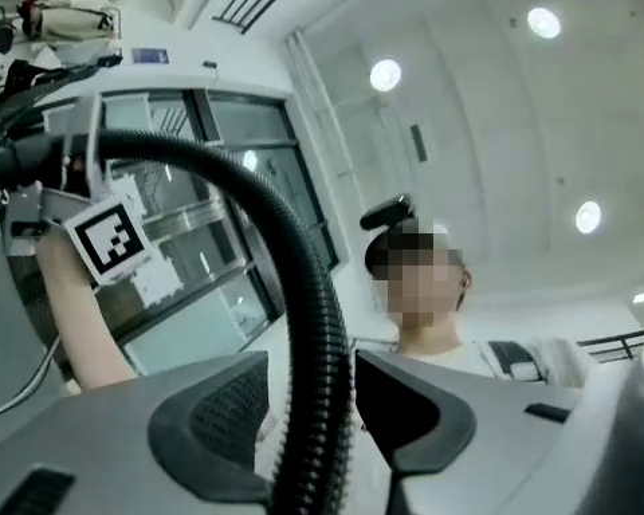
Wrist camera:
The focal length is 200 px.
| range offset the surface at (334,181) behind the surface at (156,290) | 2.16 m |
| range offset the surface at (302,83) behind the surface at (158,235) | 1.37 m |
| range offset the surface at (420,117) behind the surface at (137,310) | 1.54 m |
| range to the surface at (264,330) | 2.83 m |
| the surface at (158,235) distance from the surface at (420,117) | 4.55 m |
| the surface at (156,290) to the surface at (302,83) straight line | 4.26 m |
